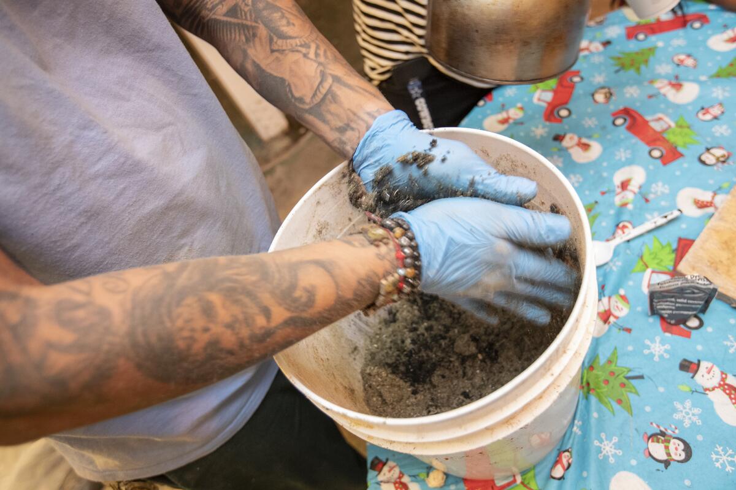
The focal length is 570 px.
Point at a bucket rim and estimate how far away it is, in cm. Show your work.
Position in the image: (522, 375)
Opposite edges: (368, 425), (560, 172)
Span in pixels = √((560 - 368)² + (425 - 172)²) = 318 px
Real span ≈ 27.1 cm
Distance = focal length · real span / span in pixels = 570 · 27.1 / 318 = 48.6 cm
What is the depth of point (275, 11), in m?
0.66
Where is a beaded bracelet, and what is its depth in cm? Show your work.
Position in the image: (402, 256)
Opposite edges: (390, 218), (400, 298)
Span in pixels = √((400 - 390)² + (298 - 218)²) = 81 px
Real span ≈ 7.5 cm
Distance = focal length · real span / span in pixels = 570 · 7.5 / 81 = 52.8 cm
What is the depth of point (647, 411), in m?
0.63
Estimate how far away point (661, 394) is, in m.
0.63
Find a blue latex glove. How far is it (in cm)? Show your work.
Position in the image: (435, 172)
Opposite edges: (358, 144), (535, 194)
Span in pixels = √((535 - 358)² + (194 - 144)²) = 184 px
Real span ≈ 19.8 cm
Distance = focal length · real span / span in pixels = 570 · 19.8 / 184 = 61.3 cm
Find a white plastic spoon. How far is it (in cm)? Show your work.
Position in the image: (641, 229)
Opposite edges: (595, 255), (679, 210)
Span in pixels = √((679 - 595)² + (255 - 210)²) = 95 px
Real span ≈ 12.4 cm
Distance = focal length · real span / span in pixels = 570 · 12.4 / 95 = 74.4 cm
